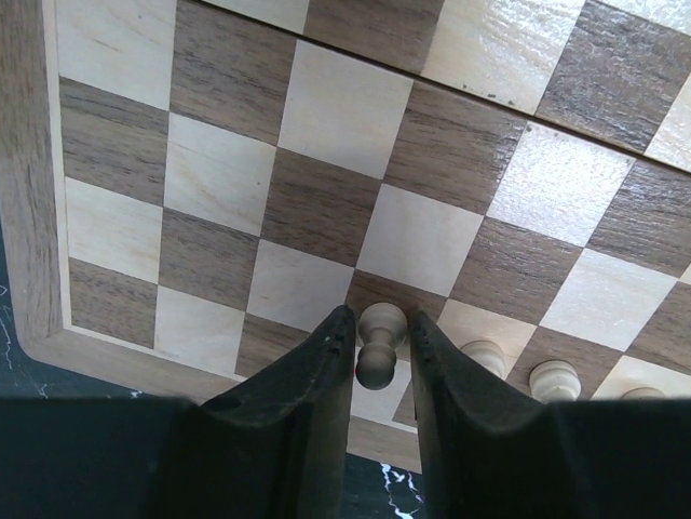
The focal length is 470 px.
Input: Is the separation between the pale pawn located at column 378, row 344 and the tool tip below 3 centimetres?
Output: Yes
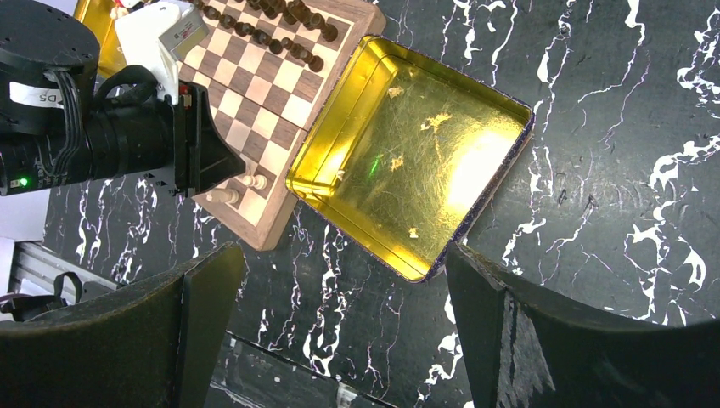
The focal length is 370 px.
Input: Is the separation between the empty gold tray located at column 408, row 153 and the tool tip below 48 centimetres?
Output: Yes
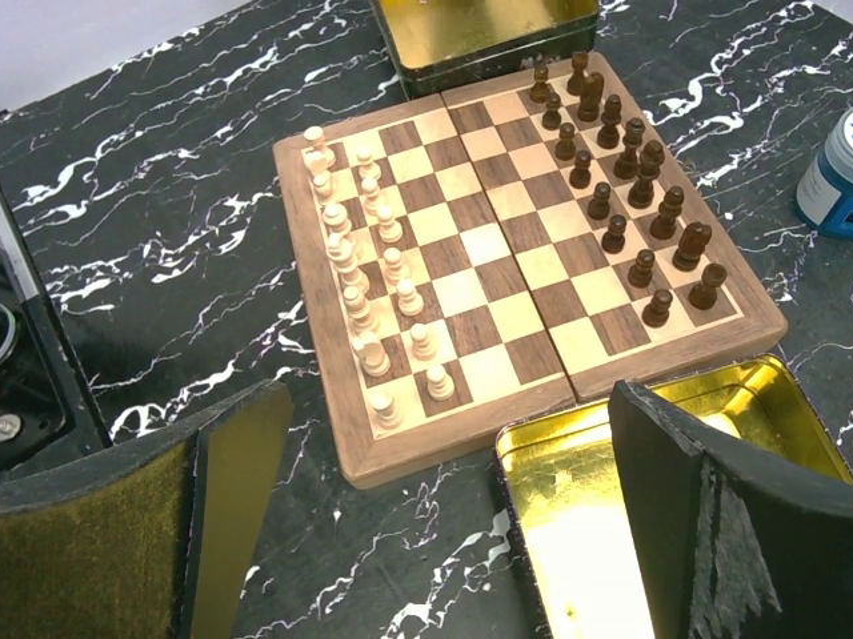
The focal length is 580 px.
Input: Is the separation between the board located at column 497, row 245 and the tool tip below 60 centimetres?
Output: Yes
